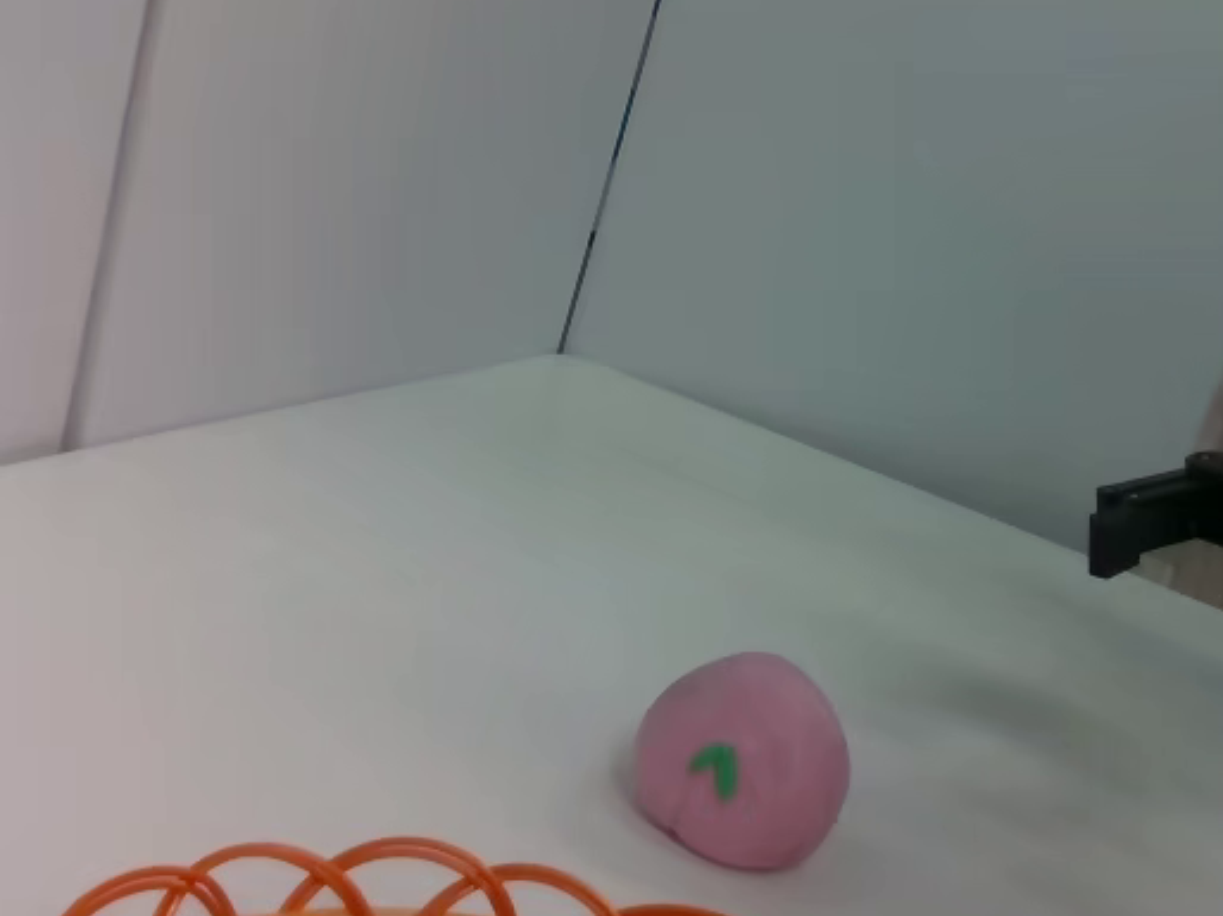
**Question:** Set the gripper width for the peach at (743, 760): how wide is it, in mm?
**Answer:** 65mm

